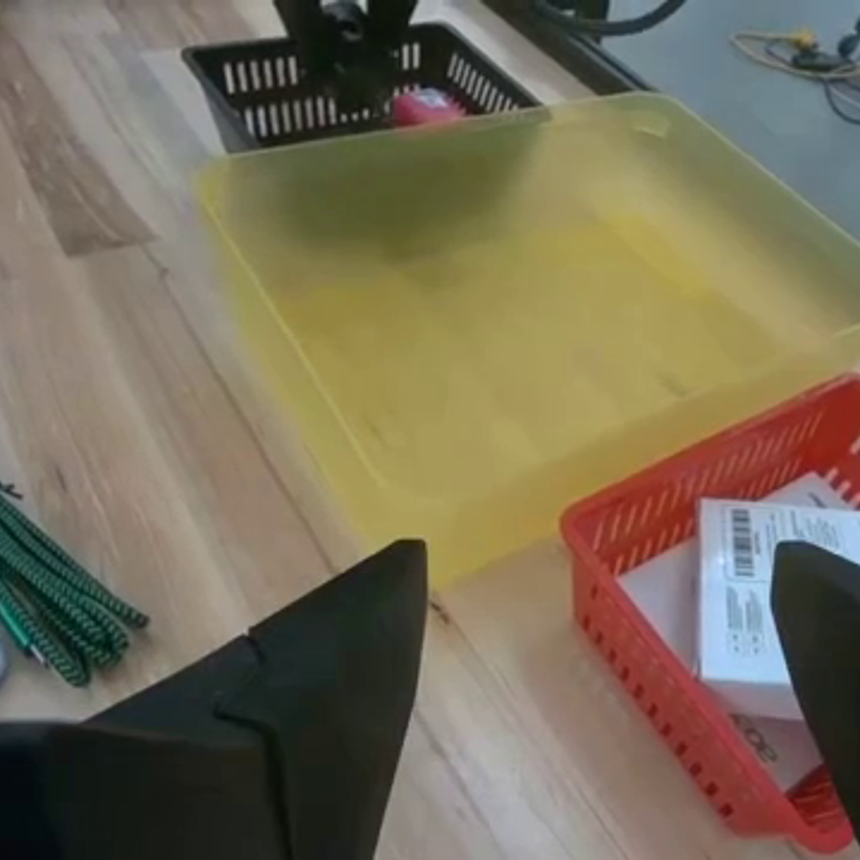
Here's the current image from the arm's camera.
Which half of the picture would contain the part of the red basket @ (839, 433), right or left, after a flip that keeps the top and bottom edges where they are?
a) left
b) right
a)
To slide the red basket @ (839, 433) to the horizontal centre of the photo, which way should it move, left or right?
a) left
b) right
a)
